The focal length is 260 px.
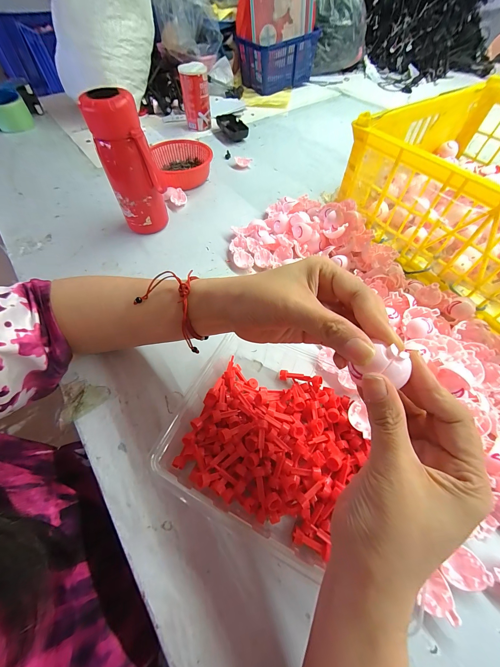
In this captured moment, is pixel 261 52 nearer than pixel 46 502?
No

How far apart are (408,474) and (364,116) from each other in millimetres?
429

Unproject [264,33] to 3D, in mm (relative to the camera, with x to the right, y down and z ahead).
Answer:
(43, -886, 756)

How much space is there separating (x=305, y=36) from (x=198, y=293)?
990 millimetres

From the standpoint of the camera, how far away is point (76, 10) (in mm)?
552

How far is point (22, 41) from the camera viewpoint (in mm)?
1622

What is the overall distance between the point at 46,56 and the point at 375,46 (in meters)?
1.997

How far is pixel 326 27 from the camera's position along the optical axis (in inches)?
30.95

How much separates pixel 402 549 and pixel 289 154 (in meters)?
0.708

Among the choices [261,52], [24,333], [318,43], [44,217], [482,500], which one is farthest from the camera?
[318,43]

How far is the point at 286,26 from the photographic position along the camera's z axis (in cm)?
73.8

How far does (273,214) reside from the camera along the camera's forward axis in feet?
1.492

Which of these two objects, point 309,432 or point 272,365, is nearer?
point 309,432

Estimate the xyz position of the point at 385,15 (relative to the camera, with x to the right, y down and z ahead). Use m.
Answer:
(0.454, -1.073, 0.868)

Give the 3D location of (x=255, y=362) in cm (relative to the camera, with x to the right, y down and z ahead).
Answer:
(0.6, 3.6, 31.8)

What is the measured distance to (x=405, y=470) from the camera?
0.137m

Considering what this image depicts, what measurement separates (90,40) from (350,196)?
2.263 feet

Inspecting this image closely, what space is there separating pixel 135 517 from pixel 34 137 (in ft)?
2.910

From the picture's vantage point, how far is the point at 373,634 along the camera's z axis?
12.8cm

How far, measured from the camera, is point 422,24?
84.2cm

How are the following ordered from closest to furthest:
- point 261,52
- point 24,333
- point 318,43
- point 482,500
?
point 482,500 < point 24,333 < point 261,52 < point 318,43

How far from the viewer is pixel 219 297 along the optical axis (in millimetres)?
203
